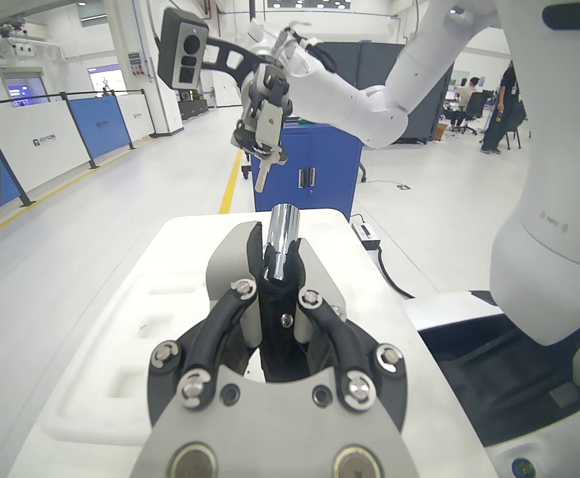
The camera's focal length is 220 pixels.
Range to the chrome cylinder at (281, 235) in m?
Roughly 0.12 m.
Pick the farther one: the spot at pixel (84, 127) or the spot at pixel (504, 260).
I think the spot at pixel (84, 127).
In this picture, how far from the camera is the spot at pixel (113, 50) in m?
4.42 m from the camera.
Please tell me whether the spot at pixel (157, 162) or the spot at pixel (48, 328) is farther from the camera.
It's the spot at pixel (157, 162).
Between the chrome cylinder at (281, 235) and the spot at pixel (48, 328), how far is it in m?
roughly 1.61 m
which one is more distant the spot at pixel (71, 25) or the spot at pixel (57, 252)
The spot at pixel (71, 25) sits farther back.
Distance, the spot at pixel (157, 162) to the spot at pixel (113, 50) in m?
It's about 3.45 m.
